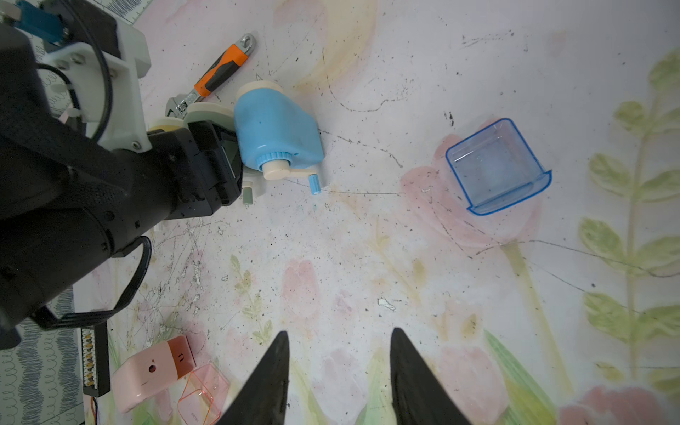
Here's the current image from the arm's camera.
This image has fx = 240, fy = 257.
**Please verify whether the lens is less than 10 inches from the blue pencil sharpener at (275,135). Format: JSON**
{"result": true}

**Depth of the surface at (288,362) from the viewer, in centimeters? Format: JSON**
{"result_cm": 9}

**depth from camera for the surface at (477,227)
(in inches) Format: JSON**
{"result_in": 8}

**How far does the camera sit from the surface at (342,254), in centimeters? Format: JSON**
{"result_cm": 26}

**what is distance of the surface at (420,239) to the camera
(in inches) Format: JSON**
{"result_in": 9}

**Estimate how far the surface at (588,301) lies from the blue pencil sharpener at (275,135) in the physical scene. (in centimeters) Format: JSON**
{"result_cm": 27}

